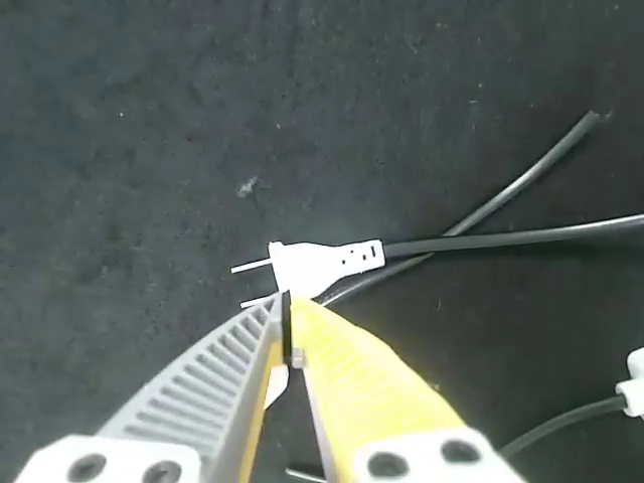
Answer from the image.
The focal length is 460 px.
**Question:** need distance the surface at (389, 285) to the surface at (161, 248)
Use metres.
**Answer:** Somewhere around 0.086 m.

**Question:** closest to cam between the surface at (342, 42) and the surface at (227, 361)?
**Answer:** The surface at (227, 361), it seems.

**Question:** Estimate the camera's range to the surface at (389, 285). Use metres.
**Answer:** Maybe 0.170 m.

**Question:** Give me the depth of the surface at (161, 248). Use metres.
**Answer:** I'd say 0.169 m.

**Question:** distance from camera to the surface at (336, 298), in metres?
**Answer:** That's 0.169 m.

